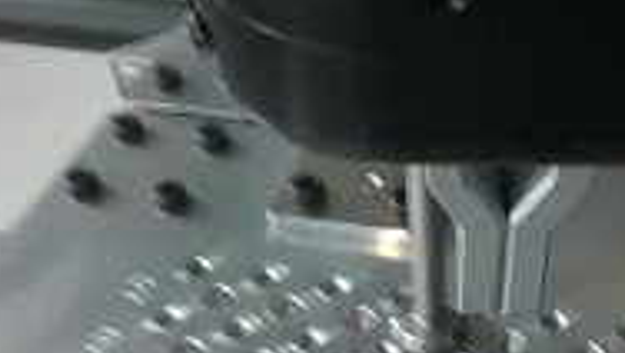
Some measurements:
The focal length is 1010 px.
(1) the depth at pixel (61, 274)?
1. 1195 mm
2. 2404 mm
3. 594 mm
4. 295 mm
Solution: 4. 295 mm
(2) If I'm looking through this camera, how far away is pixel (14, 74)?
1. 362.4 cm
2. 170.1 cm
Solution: 2. 170.1 cm
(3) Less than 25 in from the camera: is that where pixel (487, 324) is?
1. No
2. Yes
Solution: 2. Yes
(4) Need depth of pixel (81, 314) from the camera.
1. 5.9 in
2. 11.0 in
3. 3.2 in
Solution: 2. 11.0 in
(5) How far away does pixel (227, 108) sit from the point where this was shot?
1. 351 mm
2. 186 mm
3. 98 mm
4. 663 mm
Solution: 1. 351 mm
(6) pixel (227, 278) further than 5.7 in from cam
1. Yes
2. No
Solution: 1. Yes
